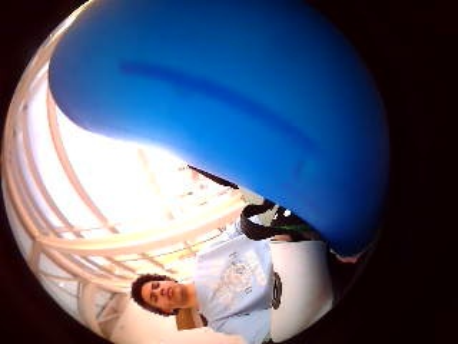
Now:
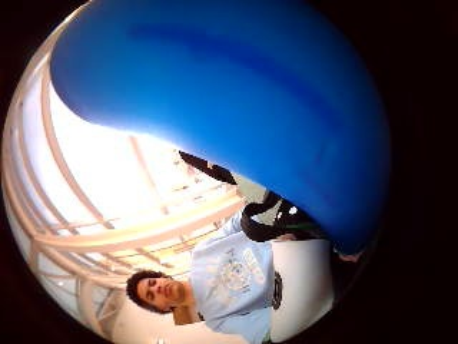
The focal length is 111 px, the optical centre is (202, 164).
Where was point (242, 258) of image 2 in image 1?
[244, 260]
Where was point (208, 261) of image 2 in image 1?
[211, 264]
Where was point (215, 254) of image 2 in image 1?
[218, 257]
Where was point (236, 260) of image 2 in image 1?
[239, 262]
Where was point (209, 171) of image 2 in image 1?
[213, 177]
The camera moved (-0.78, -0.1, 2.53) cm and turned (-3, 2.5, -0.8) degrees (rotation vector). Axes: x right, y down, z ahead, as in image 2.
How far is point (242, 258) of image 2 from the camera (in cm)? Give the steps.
Same point in image 1: (244, 260)
Lens distortion: too large to triangulate
Estimated depth: about 32.6 cm
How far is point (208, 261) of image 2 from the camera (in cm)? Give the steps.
Same point in image 1: (211, 264)
Lens distortion: too large to triangulate
Estimated depth: about 38.7 cm
